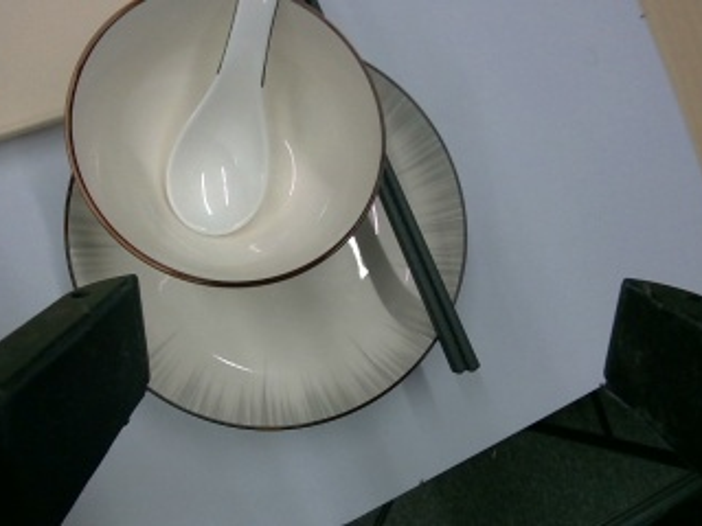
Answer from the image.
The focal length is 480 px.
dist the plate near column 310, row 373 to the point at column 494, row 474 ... 37 inches.
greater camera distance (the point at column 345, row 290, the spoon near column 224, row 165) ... The point at column 345, row 290.
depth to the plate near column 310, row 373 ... 9 inches.
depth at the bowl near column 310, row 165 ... 9 inches.
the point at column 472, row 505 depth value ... 40 inches.
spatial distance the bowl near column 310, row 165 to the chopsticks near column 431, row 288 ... 3 inches.
